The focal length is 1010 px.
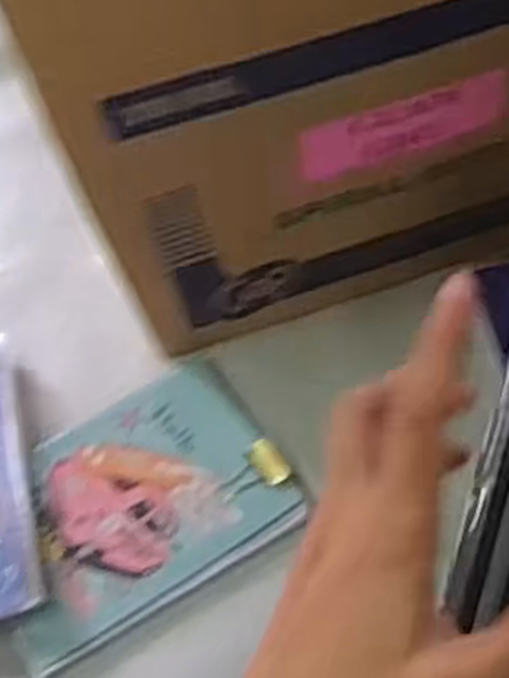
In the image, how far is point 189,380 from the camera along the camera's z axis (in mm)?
796

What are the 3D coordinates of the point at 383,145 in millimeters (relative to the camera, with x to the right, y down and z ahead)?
(86, -126, 686)

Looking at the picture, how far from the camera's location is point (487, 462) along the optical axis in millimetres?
346

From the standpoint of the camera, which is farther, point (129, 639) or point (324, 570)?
point (129, 639)

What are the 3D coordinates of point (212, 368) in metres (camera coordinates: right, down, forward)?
(-0.032, 0.025, 0.803)

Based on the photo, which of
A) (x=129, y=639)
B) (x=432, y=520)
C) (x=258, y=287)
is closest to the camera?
(x=432, y=520)

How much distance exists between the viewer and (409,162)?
711mm

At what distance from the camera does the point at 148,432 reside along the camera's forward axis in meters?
0.774

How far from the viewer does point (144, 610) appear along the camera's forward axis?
710 millimetres

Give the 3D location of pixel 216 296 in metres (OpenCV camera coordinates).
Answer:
(-0.027, -0.030, 0.779)

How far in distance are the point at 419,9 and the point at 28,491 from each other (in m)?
0.423

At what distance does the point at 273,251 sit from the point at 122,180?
155 mm

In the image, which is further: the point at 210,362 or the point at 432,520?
the point at 210,362

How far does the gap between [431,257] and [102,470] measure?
0.300 m

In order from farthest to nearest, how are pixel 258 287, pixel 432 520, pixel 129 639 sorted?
1. pixel 258 287
2. pixel 129 639
3. pixel 432 520

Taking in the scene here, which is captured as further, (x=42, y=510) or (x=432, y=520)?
(x=42, y=510)

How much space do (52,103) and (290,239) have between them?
8.99 inches

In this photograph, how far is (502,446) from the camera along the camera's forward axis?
0.345 meters

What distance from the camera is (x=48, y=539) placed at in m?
0.750

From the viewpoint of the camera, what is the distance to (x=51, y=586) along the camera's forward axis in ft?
2.407

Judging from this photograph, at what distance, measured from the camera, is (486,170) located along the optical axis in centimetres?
76.5

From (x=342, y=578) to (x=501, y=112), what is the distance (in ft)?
1.628

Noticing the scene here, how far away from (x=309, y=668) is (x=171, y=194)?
17.63 inches
